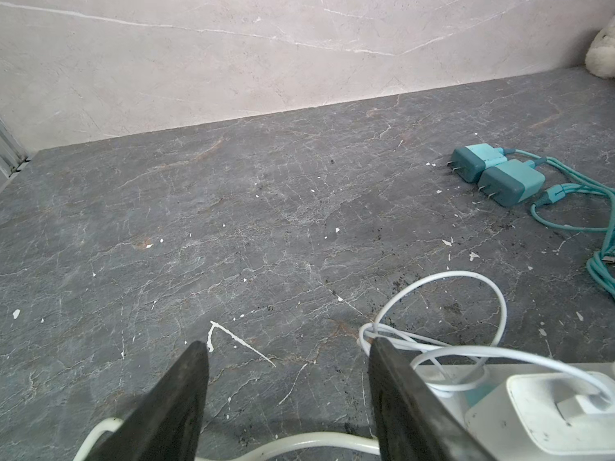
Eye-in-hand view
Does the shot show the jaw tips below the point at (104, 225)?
Yes.
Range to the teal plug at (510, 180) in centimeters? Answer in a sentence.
The distance between the lens and the teal plug at (510, 180) is 30 cm.
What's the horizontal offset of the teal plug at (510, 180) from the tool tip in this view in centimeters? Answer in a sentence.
The side offset from the fingertips to the teal plug at (510, 180) works out to 24 cm right.
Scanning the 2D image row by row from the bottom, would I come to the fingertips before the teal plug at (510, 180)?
Yes.
